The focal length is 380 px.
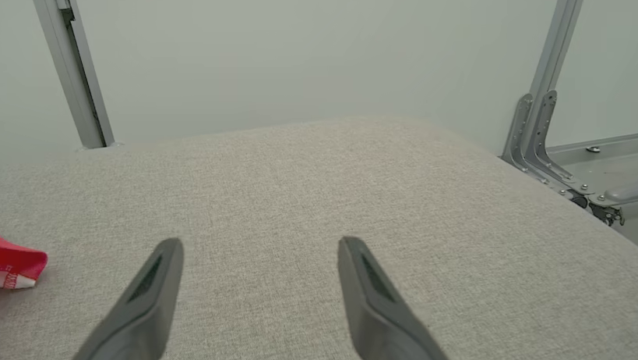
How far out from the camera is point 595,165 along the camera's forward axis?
1.245 metres

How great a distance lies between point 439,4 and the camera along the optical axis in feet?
2.778

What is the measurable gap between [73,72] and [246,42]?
0.329 meters

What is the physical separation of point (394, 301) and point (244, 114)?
76.9 cm

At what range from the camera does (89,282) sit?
0.218 metres

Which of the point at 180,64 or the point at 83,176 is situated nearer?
the point at 83,176

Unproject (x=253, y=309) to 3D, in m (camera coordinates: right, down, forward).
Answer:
(-0.037, 0.075, 0.215)

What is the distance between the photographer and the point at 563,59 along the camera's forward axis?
101.1 cm

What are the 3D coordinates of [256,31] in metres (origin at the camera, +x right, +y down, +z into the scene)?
(-0.119, -0.279, 0.746)

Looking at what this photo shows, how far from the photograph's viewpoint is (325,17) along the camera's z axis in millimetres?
780

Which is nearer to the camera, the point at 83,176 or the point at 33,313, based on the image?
the point at 33,313

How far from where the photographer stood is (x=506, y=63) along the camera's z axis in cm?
96.4

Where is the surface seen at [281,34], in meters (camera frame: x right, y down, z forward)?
(-0.074, -0.277, 0.766)

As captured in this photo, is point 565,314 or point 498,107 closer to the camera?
point 565,314

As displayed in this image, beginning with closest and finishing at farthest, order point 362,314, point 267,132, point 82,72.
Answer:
point 362,314
point 267,132
point 82,72

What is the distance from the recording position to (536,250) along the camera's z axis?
0.934ft

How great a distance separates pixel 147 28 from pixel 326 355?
679 millimetres

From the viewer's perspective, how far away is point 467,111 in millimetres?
999

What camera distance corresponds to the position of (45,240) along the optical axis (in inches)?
9.82

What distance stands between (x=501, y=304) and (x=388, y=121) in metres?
0.329

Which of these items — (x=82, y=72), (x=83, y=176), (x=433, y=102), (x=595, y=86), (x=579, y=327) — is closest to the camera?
(x=579, y=327)

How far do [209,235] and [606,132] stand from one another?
4.168 feet

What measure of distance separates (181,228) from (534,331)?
0.228 m
